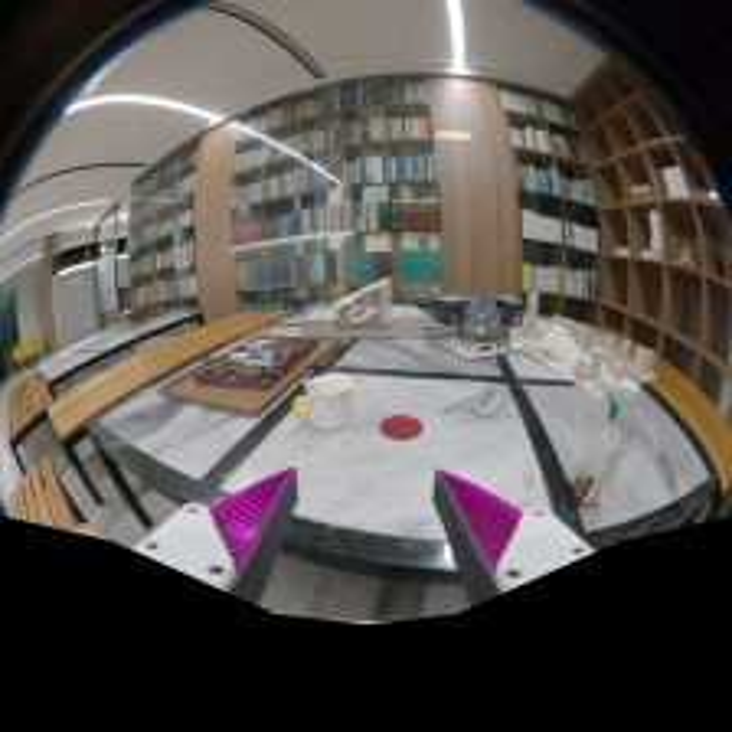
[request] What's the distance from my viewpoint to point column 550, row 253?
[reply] Maybe 7.4 ft.
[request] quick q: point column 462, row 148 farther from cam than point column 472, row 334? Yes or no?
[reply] Yes
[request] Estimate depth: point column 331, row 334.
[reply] Roughly 4.0 ft.
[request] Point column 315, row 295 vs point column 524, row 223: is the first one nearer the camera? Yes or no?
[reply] No
